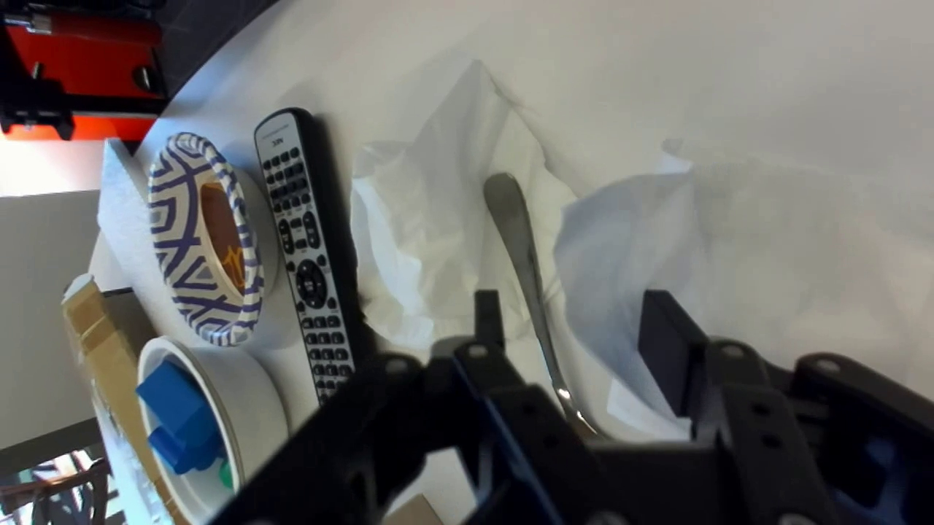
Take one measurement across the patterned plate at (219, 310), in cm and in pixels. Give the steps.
Physical size ≈ 14.5 cm
Edges: (174, 135), (234, 344)
Size in the image = √((234 - 174)² + (344 - 135)²) = 217 px
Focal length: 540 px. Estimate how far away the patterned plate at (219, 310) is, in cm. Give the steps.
Distance from the camera = focal length · physical size / size in the image = 540 · 14.5 / 217 = 36.1 cm
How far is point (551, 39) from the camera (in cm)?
21.3
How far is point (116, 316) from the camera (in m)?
0.506
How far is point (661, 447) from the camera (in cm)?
9.6
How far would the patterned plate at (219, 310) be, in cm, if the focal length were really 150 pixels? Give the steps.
Distance from the camera = focal length · physical size / size in the image = 150 · 14.5 / 217 = 10.0 cm
